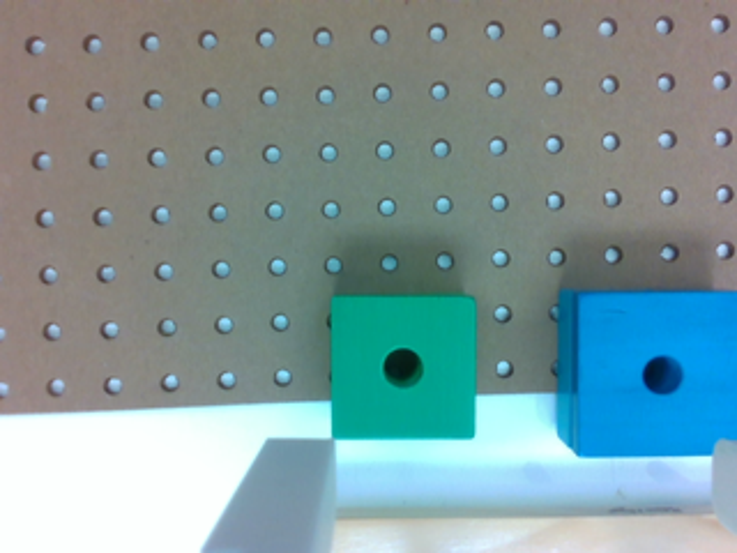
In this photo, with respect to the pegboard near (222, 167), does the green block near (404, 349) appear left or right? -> Right
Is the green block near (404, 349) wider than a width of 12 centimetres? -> No
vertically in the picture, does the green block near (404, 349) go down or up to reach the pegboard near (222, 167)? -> Up
